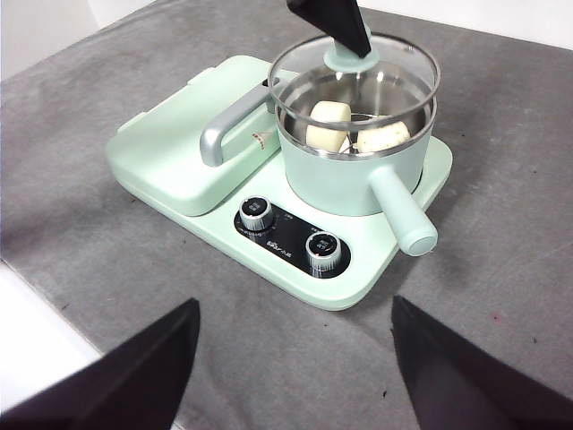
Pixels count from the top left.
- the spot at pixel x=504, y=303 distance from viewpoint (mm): 399
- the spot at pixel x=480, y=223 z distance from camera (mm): 464
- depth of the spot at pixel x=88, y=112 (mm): 690
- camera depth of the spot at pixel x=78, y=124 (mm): 670
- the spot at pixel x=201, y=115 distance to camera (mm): 491
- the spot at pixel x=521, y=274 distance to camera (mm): 417
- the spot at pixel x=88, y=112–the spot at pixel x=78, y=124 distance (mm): 31
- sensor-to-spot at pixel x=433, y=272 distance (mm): 429
